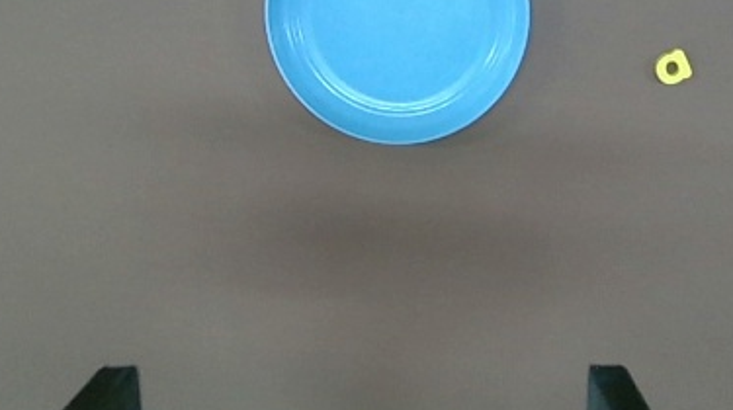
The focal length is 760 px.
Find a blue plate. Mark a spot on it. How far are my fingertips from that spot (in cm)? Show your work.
Where the fingertips would meet: at (366, 382), depth ≈ 16.4 cm
Blue plate: at (397, 12), depth ≈ 58.5 cm
Forward = object depth − fingertip depth = 58.5 − 16.4 = 42.1 cm
Right of the fingertips ≈ -0.3 cm
Down from the fingertips ≈ -12.7 cm
Total distance = √(forward² + right² + down²) = √(42.1² + (-0.3)² + (-12.7)²) = 44.0 cm
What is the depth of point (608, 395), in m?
0.136
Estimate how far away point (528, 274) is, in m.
0.632
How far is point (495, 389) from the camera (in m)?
0.655
